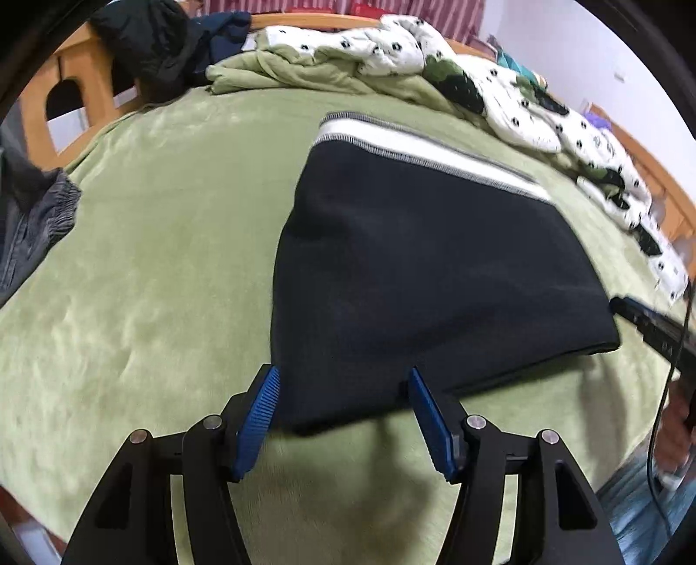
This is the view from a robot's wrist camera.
What's the range from the camera to the spot at pixel [421, 400]?
(A) 0.31 metres (B) 0.05 metres (C) 0.17 metres (D) 0.10 metres
D
The spot at pixel [251, 441]: less than 0.1 metres from camera?
(A) No (B) Yes
B
Find the distance between the spot at pixel [190, 466] and the camera.
(A) 0.05 metres (B) 0.09 metres
A
Looking at this photo, is the spot at pixel [292, 236] or the spot at pixel [339, 356] farther from where the picture was taken?
(A) the spot at pixel [339, 356] (B) the spot at pixel [292, 236]
B
